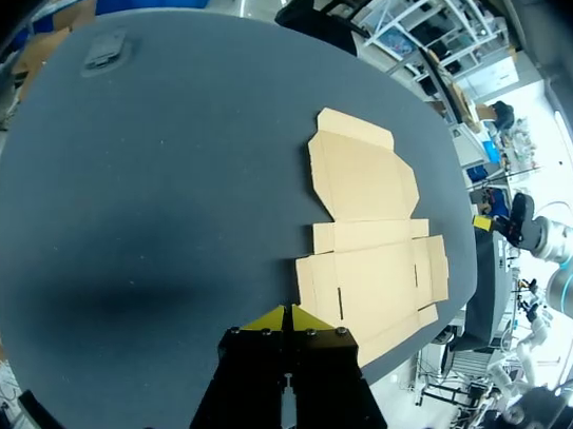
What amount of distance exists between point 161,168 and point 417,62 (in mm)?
3708

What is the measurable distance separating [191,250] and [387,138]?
39.3 centimetres

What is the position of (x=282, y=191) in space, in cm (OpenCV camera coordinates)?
(-0.5, -2.8, 26.3)

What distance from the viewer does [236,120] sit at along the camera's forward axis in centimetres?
25.6

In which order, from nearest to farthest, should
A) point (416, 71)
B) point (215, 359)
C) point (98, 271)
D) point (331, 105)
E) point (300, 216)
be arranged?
point (98, 271) < point (215, 359) < point (300, 216) < point (331, 105) < point (416, 71)

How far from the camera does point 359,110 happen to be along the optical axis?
14.87 inches

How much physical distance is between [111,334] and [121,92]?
0.282 meters

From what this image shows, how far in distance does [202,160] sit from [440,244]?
0.439 metres

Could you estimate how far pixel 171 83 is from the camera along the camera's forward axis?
0.739 feet

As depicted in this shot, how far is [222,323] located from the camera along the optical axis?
0.653ft

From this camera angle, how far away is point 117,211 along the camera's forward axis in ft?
0.574

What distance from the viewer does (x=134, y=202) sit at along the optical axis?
0.185 meters

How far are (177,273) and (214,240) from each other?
51 mm

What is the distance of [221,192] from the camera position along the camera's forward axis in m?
0.230

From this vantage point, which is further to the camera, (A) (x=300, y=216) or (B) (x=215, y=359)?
(A) (x=300, y=216)

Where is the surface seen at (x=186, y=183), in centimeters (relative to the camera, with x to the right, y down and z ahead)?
(-10.4, -3.3, 21.4)

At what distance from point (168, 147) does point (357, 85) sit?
39.4 cm

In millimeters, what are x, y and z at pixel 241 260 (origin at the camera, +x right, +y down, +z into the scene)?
(-47, 48, 224)

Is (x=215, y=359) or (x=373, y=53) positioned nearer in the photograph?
(x=215, y=359)

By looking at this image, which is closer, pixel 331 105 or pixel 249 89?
pixel 249 89

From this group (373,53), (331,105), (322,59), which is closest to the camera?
(331,105)

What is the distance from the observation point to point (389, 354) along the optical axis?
29.3cm

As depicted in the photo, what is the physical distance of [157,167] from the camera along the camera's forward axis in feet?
0.666
